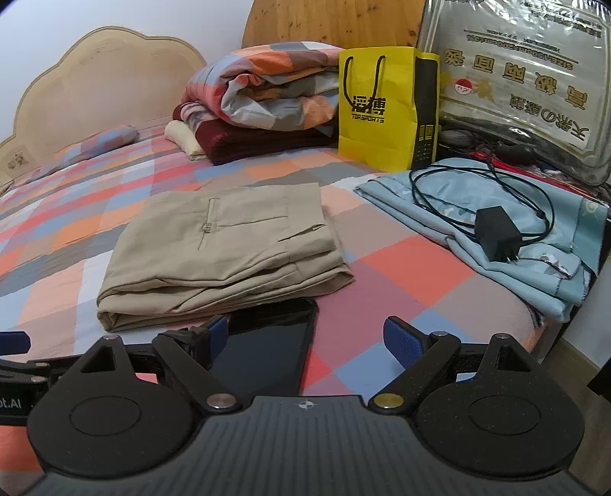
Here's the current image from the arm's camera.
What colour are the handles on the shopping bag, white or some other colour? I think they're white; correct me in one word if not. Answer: Black
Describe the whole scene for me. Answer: A bed with a colourful checked cover has folded beige and light blue clothes on it, along with a flat black device, a power adapter with a black cable, a yellow bag and a pile of folded bedding. A cream headboard stands at the far left, and a clear plastic package with Chinese writing is at the right. Black gripper parts with blue tips show along the bottom of the view.
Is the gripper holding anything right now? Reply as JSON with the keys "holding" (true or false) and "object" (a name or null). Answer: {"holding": false, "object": null}
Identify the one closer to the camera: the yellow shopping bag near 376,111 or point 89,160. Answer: the yellow shopping bag near 376,111
